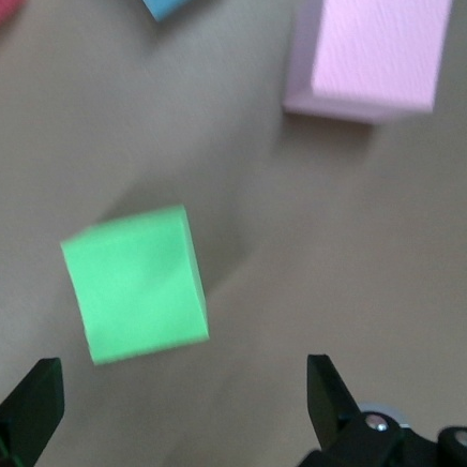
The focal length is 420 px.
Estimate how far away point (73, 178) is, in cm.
25.4
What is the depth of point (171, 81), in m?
0.249
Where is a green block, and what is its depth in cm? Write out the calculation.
Location: (132, 268)
Opposite edges: (77, 299), (197, 271)
Size in pixels = √((197 − 77)² + (299 − 271)²) = 123 px
Physical size ≈ 6.1 cm
Distance from the camera = focal length × physical size / size in pixels = 420 × 6.1 / 123 = 20.8 cm
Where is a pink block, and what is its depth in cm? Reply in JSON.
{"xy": [373, 21], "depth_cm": 19.3}
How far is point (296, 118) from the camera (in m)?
0.256
